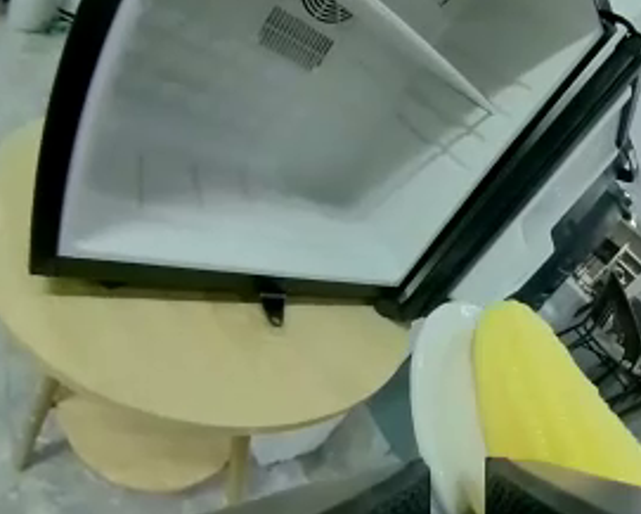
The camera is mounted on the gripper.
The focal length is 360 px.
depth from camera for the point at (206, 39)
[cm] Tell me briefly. Close to 39.5 cm.
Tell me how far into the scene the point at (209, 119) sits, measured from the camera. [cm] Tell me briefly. 46.1 cm.
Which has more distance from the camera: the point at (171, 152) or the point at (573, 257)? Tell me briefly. The point at (573, 257) is deeper.
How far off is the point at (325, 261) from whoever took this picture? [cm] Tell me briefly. About 43.7 cm.
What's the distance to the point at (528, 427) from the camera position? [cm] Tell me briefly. Somewhere near 10.5 cm.
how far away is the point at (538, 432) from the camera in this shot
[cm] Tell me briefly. About 10.2 cm.
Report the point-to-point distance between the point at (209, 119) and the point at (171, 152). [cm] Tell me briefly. About 6.2 cm apart.
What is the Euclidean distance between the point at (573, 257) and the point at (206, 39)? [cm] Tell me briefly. Close to 189.9 cm.
